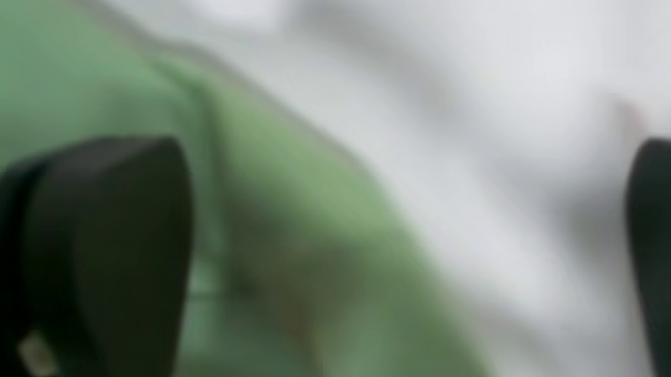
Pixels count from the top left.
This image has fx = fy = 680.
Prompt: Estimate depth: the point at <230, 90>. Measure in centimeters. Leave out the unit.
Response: 15.3

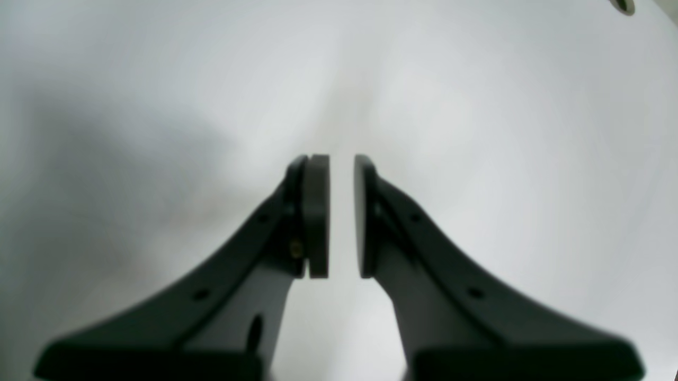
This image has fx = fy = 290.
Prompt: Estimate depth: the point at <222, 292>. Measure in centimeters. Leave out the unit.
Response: 5.8

